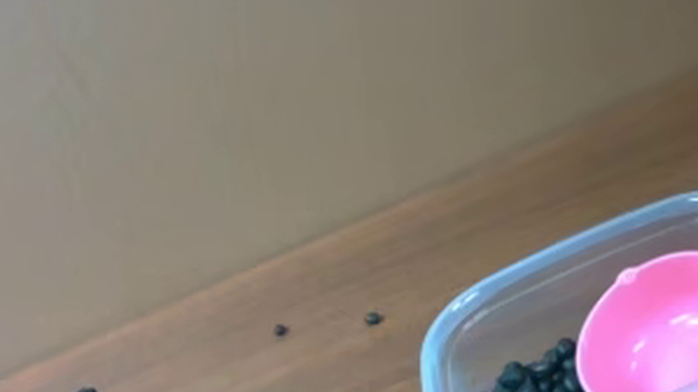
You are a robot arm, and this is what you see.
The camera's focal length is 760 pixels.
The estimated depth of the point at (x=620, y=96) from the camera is 604 millimeters.
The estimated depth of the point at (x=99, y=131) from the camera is 630 millimeters.
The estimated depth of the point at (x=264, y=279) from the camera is 635 millimeters.
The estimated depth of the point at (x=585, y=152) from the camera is 560 millimeters.
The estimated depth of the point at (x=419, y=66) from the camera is 599 millimeters.
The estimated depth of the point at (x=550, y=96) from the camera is 606 millimeters.
